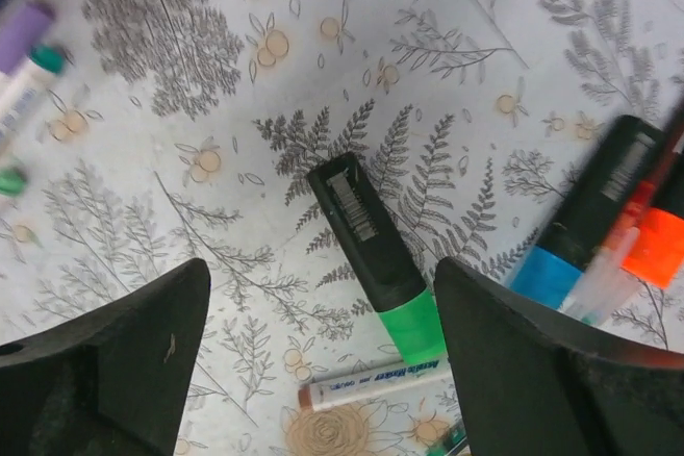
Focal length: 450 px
Operator: the orange cap at (667, 239), width
Report lengths in mm.
Robot: 23 millimetres
Operator: Check the length of the orange cap at (667, 239). Report lengths in mm.
Robot: 33 millimetres
Operator: What is the Euclidean distance between the orange cap at (667, 239) and the green cap at (412, 325)? Report lengths in mm.
Robot: 128 millimetres
Operator: What's the range from the camera to the orange cap at (667, 239)? Report lengths in mm.
Robot: 211 millimetres
